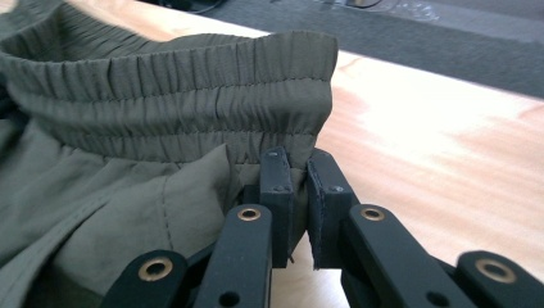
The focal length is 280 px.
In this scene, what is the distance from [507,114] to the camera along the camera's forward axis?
0.593ft

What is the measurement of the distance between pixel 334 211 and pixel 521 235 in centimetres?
13.2

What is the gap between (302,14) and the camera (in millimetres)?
1336

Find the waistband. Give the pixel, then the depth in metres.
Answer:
(193,82), 0.135 metres

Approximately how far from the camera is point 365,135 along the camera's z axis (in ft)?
0.601

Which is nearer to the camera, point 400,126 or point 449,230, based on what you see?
point 449,230

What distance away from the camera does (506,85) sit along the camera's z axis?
1035mm

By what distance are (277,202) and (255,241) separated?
1.9 cm

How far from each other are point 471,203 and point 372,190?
5.3cm

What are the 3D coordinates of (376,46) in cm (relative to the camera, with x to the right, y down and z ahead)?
(45.4, -46.3, 118.9)

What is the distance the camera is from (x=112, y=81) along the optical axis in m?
0.147

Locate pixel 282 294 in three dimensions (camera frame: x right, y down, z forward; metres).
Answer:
(0.006, 0.070, 0.139)

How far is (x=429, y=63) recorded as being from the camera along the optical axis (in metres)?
1.119

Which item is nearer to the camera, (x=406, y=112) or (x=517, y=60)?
(x=406, y=112)

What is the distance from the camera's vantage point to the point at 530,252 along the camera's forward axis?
139 mm

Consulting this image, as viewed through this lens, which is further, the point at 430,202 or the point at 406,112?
the point at 406,112

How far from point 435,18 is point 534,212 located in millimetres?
1418

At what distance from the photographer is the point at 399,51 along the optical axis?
1.164 m
